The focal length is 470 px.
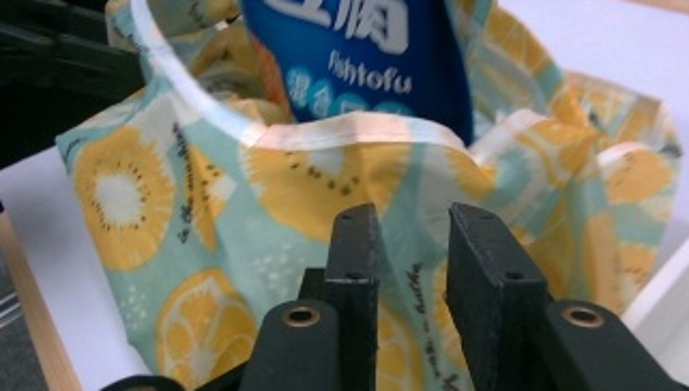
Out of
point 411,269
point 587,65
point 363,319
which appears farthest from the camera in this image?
point 587,65

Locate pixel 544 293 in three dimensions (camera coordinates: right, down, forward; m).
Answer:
(0.032, 0.015, 0.071)

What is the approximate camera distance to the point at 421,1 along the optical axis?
0.419 feet

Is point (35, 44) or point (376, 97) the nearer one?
point (376, 97)

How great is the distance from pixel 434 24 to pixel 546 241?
2.69 inches

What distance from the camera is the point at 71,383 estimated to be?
224 millimetres

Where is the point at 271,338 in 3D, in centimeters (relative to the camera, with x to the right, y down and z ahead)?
(-1.0, 2.0, 6.5)

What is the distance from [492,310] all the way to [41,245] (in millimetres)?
300

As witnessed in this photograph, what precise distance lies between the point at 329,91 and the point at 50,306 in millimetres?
202

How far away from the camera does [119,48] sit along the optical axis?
232 mm

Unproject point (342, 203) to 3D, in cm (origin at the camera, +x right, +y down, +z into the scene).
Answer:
(0.0, 0.2, 11.9)

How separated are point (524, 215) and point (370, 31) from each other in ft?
0.23

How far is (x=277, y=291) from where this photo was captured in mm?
130

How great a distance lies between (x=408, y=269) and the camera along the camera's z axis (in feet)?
0.36

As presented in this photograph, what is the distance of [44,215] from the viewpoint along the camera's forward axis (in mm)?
310

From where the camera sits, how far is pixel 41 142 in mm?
1147

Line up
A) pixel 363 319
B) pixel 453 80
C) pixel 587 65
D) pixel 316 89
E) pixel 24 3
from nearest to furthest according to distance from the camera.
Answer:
pixel 363 319
pixel 453 80
pixel 316 89
pixel 24 3
pixel 587 65

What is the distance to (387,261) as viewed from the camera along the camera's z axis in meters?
0.11

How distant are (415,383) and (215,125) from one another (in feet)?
0.29

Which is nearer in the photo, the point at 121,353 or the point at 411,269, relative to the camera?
the point at 411,269

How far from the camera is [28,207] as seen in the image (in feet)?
1.05

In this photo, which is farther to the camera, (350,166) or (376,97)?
(376,97)

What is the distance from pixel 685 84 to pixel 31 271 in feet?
1.42
